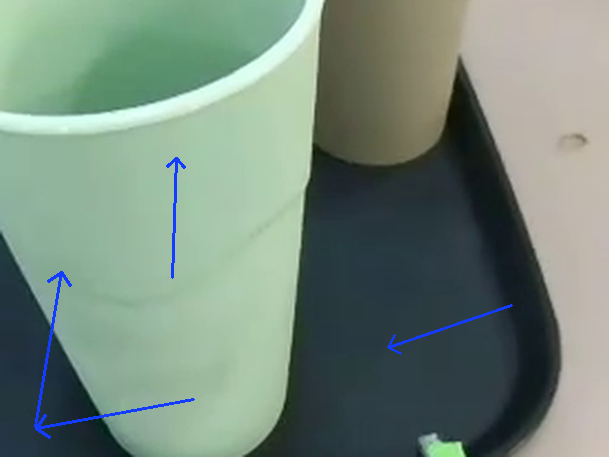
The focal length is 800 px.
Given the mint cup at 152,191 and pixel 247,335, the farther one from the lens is pixel 247,335.
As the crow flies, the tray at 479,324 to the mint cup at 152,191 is 182 mm.
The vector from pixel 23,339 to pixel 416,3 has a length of 192 mm.
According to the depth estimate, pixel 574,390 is 275 mm from the camera.
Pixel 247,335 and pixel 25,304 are 137 mm apart.
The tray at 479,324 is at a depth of 291 mm.
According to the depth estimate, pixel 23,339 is 285 mm from the camera.
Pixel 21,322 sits 292 mm from the camera.
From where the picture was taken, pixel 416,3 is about 277 mm away.
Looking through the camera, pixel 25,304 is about 297 mm away.
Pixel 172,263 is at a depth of 158 mm.
